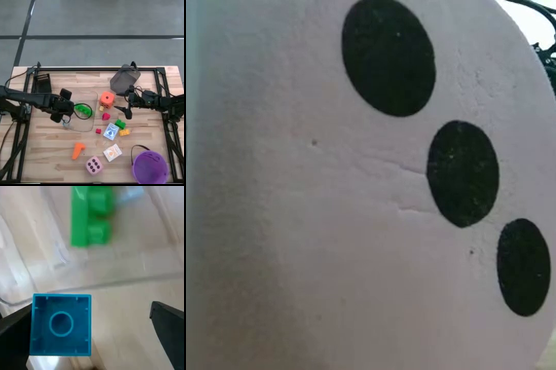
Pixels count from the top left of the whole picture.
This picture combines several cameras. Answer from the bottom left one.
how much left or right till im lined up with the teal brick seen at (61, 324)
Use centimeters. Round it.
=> Left: 2cm
